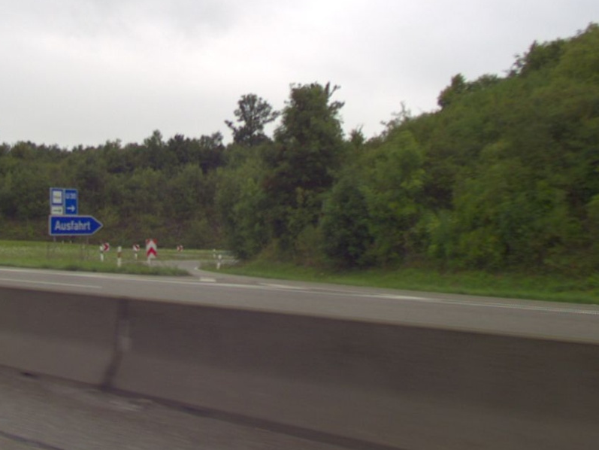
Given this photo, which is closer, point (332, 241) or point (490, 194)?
point (490, 194)

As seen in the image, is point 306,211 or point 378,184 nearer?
point 378,184

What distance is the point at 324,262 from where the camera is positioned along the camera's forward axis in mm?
37574

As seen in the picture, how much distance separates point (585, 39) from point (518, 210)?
1486 centimetres

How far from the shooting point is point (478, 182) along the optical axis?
32974 mm

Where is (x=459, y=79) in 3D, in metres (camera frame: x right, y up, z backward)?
(9.91, 9.09, -50.87)

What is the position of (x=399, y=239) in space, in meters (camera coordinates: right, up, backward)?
(4.28, -0.63, -35.30)

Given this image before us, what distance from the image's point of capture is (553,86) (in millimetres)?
37543

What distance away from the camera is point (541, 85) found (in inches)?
1578

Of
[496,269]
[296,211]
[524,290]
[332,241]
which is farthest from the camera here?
[296,211]

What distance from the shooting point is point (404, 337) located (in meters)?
11.2

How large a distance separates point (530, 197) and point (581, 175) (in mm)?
2020

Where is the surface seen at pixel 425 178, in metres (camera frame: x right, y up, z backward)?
(5.45, 2.03, -35.50)

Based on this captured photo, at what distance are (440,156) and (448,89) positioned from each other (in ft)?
47.2

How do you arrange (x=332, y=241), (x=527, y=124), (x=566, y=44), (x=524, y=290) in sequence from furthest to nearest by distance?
(x=566, y=44), (x=332, y=241), (x=527, y=124), (x=524, y=290)

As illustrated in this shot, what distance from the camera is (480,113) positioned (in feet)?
139

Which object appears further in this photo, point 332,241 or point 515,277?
point 332,241

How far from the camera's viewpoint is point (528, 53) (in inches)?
1879

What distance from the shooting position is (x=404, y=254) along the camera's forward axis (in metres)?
35.8

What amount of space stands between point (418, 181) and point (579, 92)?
761cm

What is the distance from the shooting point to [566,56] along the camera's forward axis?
134ft

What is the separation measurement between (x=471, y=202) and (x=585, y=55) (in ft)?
42.7

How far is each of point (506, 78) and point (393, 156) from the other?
11433mm
